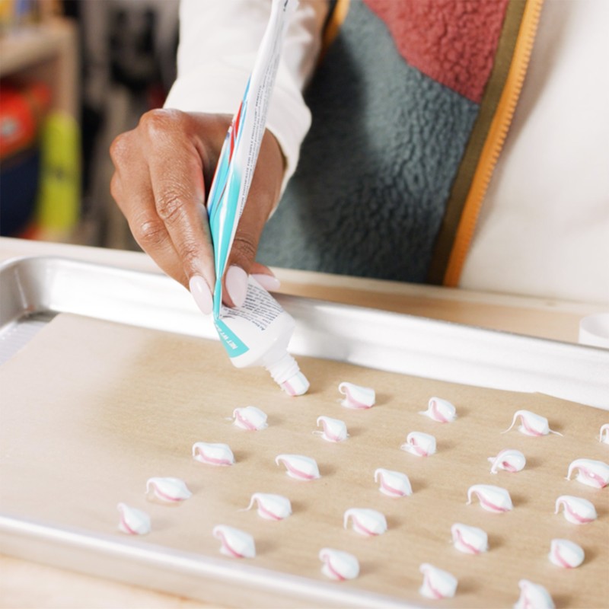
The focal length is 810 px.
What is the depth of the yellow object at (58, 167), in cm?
149.8
